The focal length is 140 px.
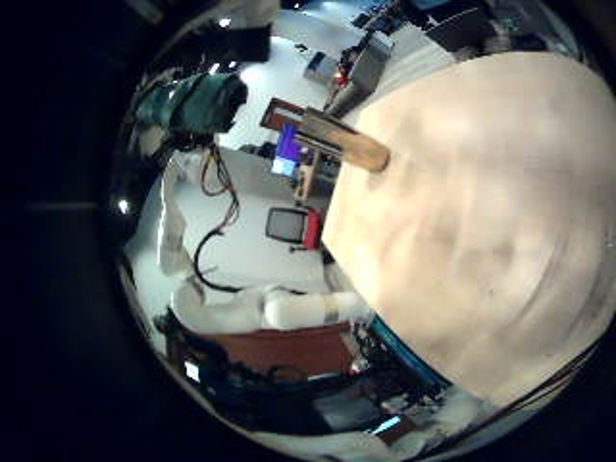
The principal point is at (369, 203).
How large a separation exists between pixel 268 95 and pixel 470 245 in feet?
14.878

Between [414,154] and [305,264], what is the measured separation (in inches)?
83.83

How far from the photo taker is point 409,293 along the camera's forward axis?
0.283m

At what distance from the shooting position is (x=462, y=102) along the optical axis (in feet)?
0.867

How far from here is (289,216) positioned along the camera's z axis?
1691mm

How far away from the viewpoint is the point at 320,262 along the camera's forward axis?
6.761 ft

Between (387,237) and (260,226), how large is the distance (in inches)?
85.16

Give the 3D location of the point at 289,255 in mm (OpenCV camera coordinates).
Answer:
(-1155, 738, 1834)

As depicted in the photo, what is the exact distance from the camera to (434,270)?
25.6cm

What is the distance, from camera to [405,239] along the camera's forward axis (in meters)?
0.332

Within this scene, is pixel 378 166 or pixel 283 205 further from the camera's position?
pixel 283 205

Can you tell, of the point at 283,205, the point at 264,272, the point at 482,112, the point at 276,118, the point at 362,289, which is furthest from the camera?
the point at 276,118

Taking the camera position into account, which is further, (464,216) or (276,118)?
(276,118)

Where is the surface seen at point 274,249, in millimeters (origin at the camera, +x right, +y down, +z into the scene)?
(-1346, 641, 1737)

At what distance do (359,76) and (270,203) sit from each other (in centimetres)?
262.5

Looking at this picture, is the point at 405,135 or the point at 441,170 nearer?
the point at 441,170

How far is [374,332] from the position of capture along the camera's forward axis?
1.268ft

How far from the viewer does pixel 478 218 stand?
0.214 meters

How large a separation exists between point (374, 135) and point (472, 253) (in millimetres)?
521

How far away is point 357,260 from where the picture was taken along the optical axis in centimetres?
46.0

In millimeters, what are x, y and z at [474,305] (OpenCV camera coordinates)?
(176, 172, 175)

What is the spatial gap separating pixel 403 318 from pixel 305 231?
1845 mm

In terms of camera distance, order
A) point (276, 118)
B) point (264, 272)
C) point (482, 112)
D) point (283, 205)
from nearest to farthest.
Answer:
point (482, 112)
point (264, 272)
point (283, 205)
point (276, 118)
